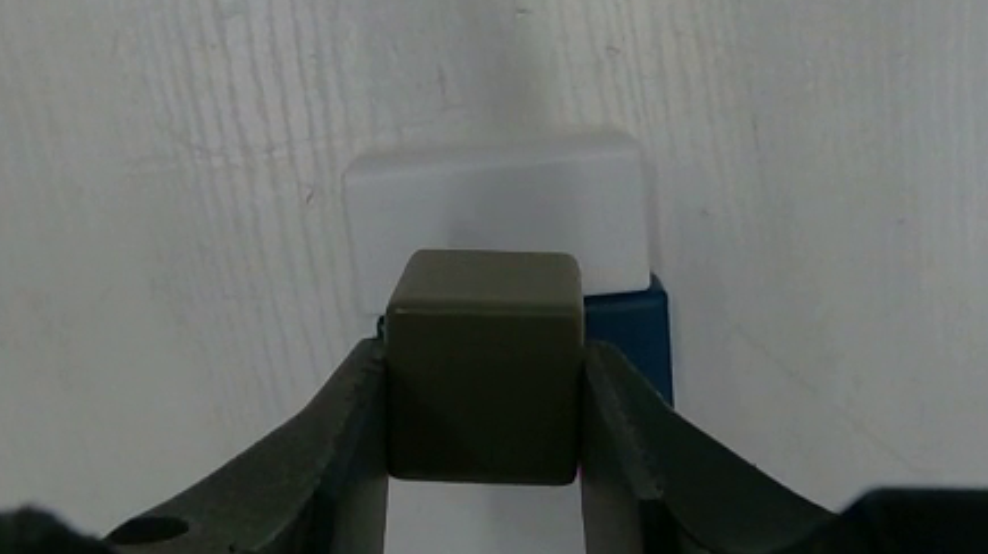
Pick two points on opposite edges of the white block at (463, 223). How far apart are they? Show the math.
Actual size ≈ 5.9 cm
Opposite edges: (349, 234), (652, 207)
Size in pixels = √((652 - 349)² + (234 - 207)²) = 304 px
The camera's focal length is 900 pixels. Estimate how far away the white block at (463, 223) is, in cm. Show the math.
Depth = focal length × actual size / size in pixels = 900 × 5.9 / 304 = 17.5 cm
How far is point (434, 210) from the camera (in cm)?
17.3
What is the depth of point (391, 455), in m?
0.136
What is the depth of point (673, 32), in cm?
17.8
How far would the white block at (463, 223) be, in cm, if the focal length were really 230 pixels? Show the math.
Depth = focal length × actual size / size in pixels = 230 × 5.9 / 304 = 4.5 cm
